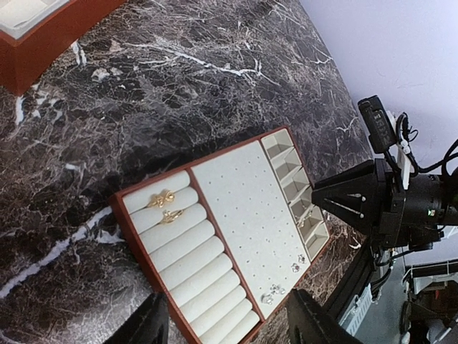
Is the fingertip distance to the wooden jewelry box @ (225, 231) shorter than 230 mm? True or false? true
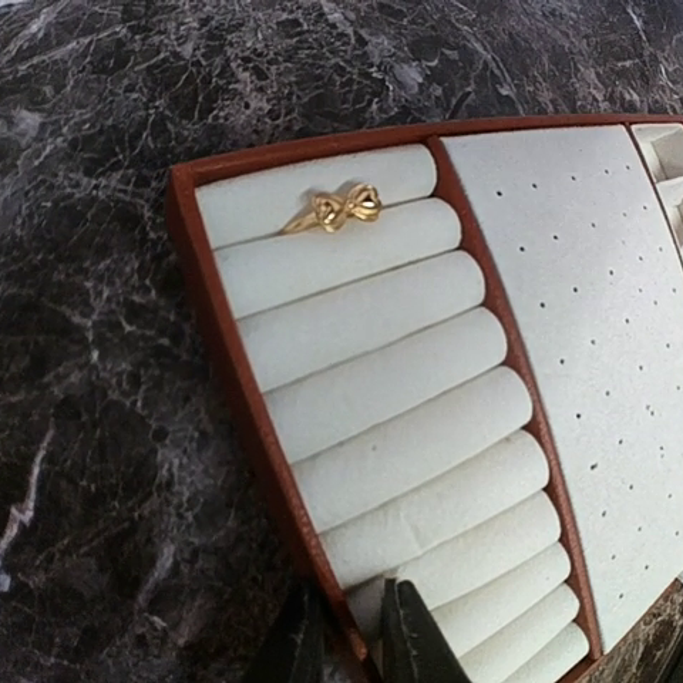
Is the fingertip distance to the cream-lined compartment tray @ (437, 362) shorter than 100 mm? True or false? true
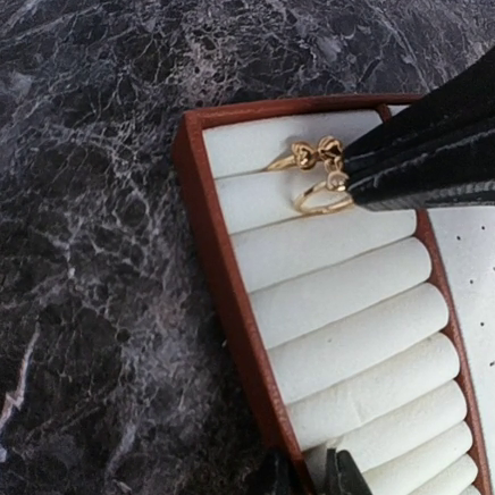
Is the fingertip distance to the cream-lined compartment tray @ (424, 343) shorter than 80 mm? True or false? true
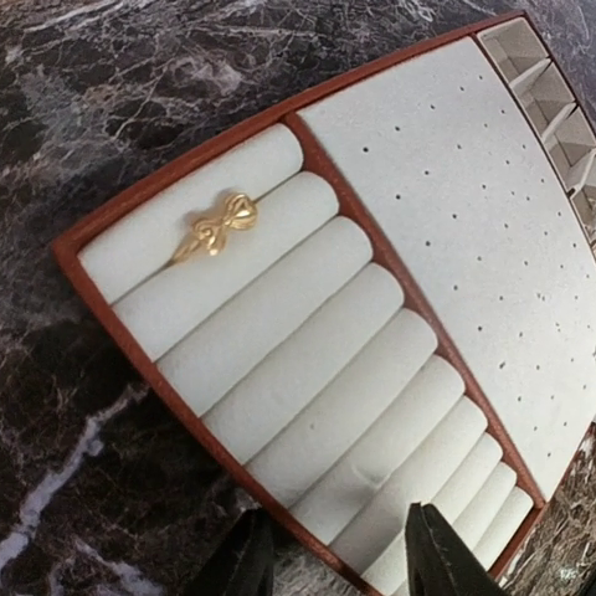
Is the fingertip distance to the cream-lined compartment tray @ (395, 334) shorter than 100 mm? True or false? true
